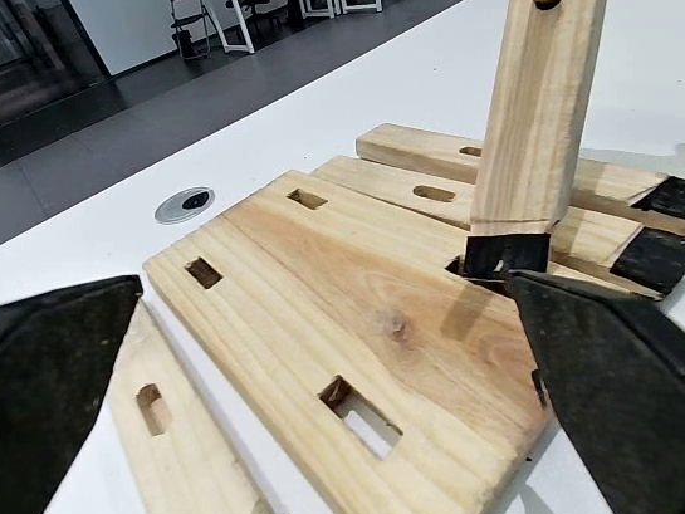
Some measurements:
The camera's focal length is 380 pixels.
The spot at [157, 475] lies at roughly 0.15 m from the camera.
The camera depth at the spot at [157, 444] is 0.17 m.
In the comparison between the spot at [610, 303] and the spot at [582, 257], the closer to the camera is the spot at [610, 303].
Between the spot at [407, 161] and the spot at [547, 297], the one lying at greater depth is the spot at [407, 161].
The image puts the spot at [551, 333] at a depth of 0.08 m.
